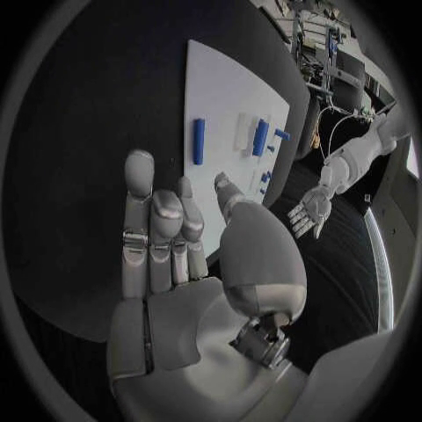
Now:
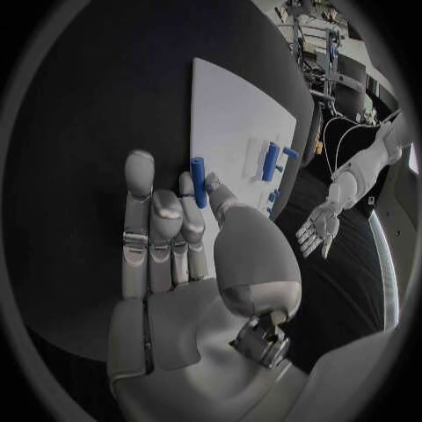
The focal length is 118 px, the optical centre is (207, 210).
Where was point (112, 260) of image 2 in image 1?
[109, 217]
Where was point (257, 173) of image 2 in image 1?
[247, 147]
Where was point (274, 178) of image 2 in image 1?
[266, 157]
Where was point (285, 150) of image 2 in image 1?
[277, 132]
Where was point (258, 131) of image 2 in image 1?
[248, 108]
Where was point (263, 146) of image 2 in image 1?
[253, 121]
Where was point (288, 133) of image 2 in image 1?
[281, 117]
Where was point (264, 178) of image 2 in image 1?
[254, 153]
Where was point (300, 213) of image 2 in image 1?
[294, 202]
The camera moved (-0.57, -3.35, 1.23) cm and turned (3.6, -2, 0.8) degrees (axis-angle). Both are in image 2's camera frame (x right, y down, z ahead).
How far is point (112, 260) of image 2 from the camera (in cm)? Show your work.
Match in image 1: (109, 217)
Lens distortion: too large to triangulate
Estimated depth ≈ 11.5 cm
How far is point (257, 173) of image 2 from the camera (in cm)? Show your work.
Match in image 1: (247, 147)
Lens distortion: too large to triangulate
Estimated depth ≈ 23.8 cm
